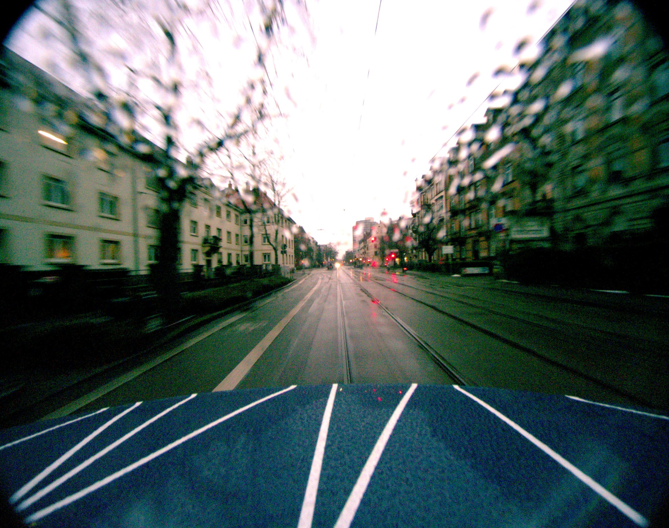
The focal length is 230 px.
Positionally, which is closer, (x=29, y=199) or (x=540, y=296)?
(x=540, y=296)

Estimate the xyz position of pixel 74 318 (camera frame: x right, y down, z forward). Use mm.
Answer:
(-8479, 1684, 7618)

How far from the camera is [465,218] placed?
3193 centimetres

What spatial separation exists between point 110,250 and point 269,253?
2156 cm

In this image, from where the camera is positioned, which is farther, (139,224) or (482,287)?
(139,224)

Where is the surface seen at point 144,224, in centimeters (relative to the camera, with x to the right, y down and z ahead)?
(-1474, -322, 1809)

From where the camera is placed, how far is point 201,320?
716 centimetres

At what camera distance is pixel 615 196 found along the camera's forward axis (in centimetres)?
1444

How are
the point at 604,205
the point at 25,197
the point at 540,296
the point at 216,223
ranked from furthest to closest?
the point at 216,223, the point at 604,205, the point at 25,197, the point at 540,296

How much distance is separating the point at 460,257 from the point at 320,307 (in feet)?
99.4

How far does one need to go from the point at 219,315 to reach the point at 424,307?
7.21 m

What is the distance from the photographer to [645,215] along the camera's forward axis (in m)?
13.1

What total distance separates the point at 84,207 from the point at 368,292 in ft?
57.1

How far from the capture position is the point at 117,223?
15.9 m

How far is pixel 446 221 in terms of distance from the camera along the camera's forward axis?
121ft

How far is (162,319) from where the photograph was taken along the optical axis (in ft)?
20.1

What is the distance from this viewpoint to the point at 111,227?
15487 mm

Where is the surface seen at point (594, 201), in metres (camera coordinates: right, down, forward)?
(17.21, -4.34, 15.62)

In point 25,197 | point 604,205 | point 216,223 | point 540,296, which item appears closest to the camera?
point 540,296

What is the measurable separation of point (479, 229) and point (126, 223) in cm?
3425

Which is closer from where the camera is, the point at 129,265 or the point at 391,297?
the point at 391,297

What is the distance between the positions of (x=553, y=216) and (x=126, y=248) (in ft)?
105

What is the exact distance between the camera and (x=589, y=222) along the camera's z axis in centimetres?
1599
